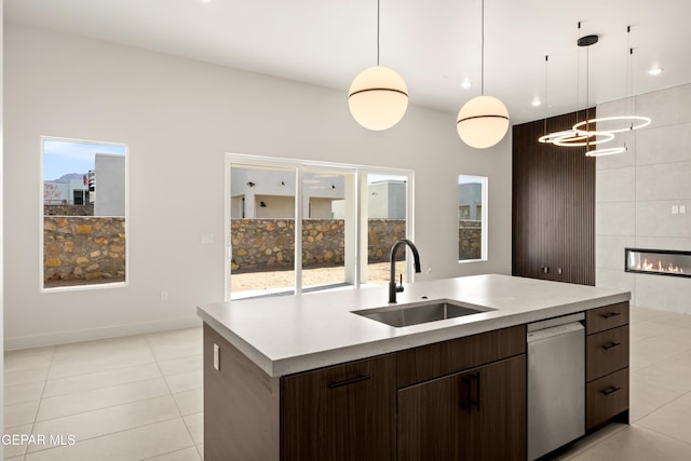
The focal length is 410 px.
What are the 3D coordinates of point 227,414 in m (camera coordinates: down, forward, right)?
(0.78, 1.74, -0.50)

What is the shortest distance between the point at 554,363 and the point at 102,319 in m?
4.41

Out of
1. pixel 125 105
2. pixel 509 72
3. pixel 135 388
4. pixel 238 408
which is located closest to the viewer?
pixel 238 408

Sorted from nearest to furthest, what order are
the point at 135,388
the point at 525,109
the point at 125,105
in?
the point at 135,388
the point at 125,105
the point at 525,109

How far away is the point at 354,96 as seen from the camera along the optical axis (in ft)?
8.03

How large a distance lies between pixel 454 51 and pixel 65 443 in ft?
16.4

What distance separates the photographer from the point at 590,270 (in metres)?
6.95

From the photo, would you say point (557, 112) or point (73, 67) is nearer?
point (73, 67)

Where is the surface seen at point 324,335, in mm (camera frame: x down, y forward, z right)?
(406, 1582, -82)

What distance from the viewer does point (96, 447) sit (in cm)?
235

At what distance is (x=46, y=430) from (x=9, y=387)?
96cm

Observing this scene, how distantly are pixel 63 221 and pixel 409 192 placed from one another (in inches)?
192

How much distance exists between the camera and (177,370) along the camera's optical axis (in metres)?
3.53

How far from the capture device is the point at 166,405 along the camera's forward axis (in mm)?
2887

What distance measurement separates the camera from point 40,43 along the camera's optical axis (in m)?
4.14

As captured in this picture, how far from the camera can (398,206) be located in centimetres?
682

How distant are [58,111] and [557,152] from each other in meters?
7.52

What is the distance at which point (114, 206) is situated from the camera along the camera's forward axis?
459 centimetres

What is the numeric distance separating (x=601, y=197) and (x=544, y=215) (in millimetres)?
1121

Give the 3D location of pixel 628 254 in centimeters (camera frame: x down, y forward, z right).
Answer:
(37, 634, 441)

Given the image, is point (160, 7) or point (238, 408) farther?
point (160, 7)

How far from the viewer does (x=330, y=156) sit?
5.99 metres
